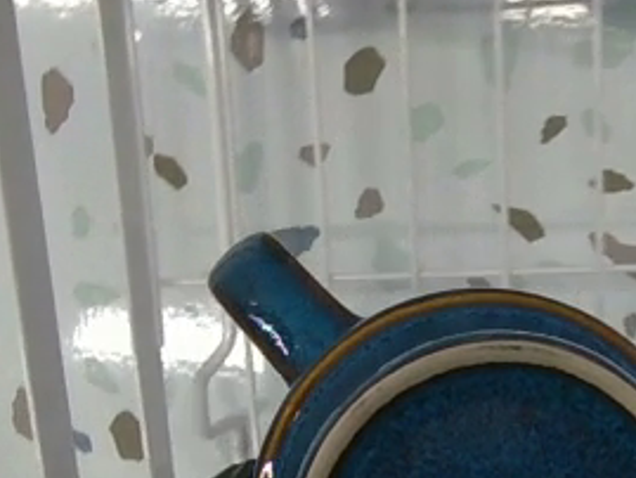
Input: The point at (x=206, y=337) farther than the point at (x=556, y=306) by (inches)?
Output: 8.6 in.
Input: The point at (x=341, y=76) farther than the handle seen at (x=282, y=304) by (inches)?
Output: 6.6 in.
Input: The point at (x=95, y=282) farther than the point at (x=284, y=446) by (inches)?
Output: 9.1 in.
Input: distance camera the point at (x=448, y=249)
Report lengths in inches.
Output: 12.2 in.
